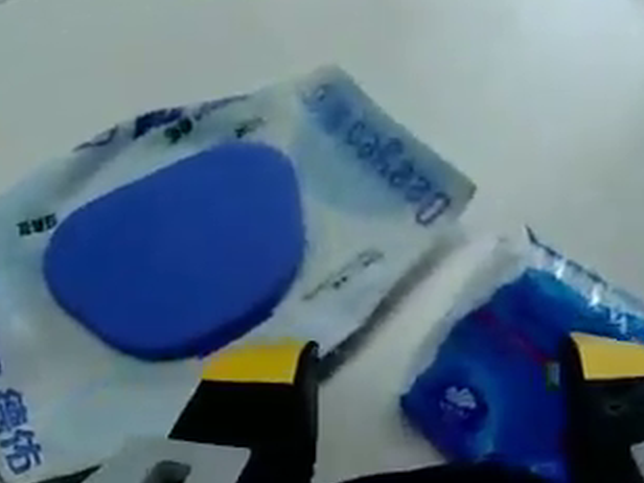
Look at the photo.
Which one is farther, camera-wise: the spot at pixel column 101, row 111 or the spot at pixel column 139, row 226? Answer in a sentence. Comparing the spot at pixel column 101, row 111 with the spot at pixel column 139, row 226, the object at greater depth is the spot at pixel column 101, row 111.
Please report how much more distance separates the camera from the spot at pixel column 348, row 153 than from the spot at pixel column 116, row 289. Answer in centimetres. Answer in a sentence. The difference in camera distance, the spot at pixel column 348, row 153 minus the spot at pixel column 116, row 289, is 4.4 cm.
Estimate the distance between the camera and the spot at pixel column 352, row 254. Answer in centimetres. Answer in a sentence. Relative to the camera, the spot at pixel column 352, row 254 sits at a depth of 16.7 cm.
Quick sanity check: the spot at pixel column 456, row 400 more than 22 cm out from the camera? Nope.
